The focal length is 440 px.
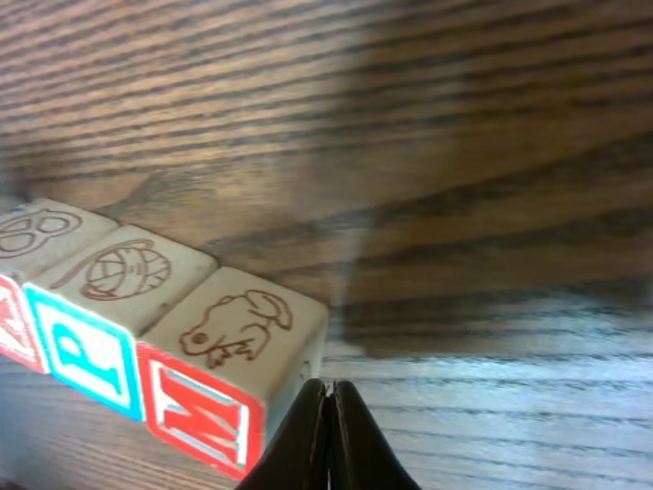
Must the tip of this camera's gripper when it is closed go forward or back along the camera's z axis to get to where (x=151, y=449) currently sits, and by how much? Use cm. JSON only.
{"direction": "forward", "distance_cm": 8.0}

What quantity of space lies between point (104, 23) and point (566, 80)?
0.09 meters

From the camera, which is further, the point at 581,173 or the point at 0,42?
the point at 0,42

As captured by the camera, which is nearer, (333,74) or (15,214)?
(333,74)

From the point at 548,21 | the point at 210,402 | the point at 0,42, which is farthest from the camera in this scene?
the point at 0,42

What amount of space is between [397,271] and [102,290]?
0.205ft

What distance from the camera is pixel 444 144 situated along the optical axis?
0.247ft

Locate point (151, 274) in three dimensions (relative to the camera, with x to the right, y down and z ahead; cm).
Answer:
(-4.0, 0.7, 10.1)

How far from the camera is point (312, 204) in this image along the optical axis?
0.09m

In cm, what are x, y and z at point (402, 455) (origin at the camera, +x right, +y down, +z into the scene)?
(2.0, 5.6, 11.7)

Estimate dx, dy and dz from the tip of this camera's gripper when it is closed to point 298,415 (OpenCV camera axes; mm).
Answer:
(-5, -5, -20)

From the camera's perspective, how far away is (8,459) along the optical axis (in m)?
0.26

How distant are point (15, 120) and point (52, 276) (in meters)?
0.05

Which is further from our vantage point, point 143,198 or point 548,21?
point 143,198

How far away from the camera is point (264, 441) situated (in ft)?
0.28

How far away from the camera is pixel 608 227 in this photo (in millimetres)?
71

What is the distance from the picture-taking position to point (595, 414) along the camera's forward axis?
3.46 inches

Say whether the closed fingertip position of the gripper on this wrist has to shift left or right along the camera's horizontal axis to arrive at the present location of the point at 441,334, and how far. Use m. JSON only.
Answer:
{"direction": "right", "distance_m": 0.025}

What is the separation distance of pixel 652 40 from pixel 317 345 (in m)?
0.08

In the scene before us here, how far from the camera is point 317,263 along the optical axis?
0.321ft

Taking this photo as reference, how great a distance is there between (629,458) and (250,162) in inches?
3.89

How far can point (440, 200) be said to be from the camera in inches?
3.16

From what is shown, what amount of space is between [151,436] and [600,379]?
155mm

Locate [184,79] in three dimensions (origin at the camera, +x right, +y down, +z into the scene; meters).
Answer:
(-0.029, -0.034, 0.089)

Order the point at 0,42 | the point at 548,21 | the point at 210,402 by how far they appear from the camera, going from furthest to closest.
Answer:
the point at 0,42, the point at 210,402, the point at 548,21

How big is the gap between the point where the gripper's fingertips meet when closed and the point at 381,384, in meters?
0.02

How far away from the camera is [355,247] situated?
92mm
